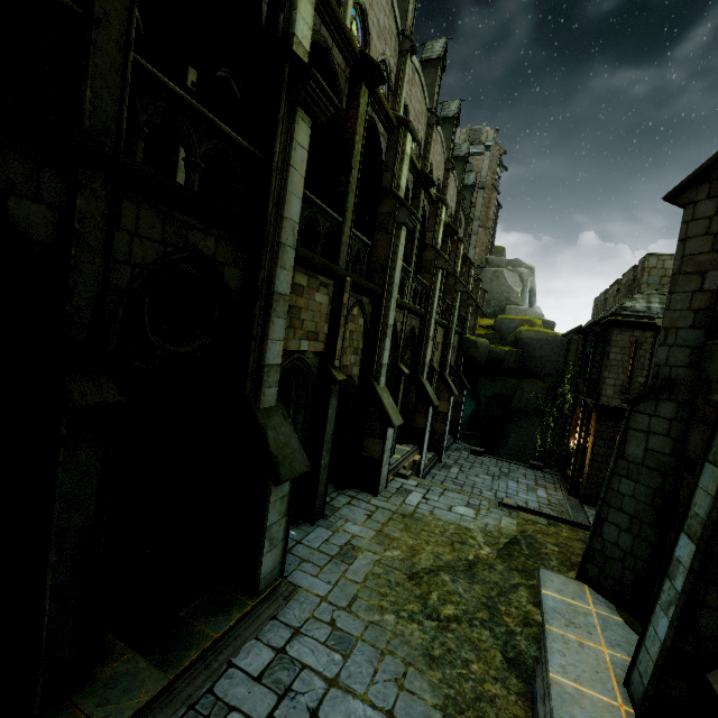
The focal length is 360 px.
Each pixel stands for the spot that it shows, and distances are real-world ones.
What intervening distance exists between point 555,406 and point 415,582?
81.0 feet

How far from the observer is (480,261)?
141 feet

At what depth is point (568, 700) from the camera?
17.0 feet

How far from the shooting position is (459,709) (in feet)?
16.8

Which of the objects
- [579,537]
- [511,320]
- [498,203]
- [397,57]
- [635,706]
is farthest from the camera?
[498,203]

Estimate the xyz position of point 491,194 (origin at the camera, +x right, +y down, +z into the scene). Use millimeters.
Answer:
(15785, -19514, 42625)

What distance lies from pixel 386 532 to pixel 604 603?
4892 mm

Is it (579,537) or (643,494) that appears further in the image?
(579,537)

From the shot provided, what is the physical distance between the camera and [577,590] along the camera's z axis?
7770 millimetres

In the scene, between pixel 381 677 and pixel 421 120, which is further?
pixel 421 120

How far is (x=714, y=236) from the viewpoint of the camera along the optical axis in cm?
660

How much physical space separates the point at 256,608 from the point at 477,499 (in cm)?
883

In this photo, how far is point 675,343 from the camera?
695 centimetres

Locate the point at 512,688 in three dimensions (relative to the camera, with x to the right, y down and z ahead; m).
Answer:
(2.37, 5.10, 5.56)

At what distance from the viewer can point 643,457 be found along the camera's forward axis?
724 centimetres

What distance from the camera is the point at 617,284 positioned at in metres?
24.0

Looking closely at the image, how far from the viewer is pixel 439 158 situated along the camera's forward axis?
1073 inches

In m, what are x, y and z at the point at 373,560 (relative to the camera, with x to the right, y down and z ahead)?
(0.33, 4.68, 8.34)

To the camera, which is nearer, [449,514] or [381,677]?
[381,677]

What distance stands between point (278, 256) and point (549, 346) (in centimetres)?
2987

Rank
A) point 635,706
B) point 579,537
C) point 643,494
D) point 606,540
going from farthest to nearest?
point 579,537, point 606,540, point 643,494, point 635,706

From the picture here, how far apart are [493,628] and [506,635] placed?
9.4 inches

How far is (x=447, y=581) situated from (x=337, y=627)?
2.69 metres
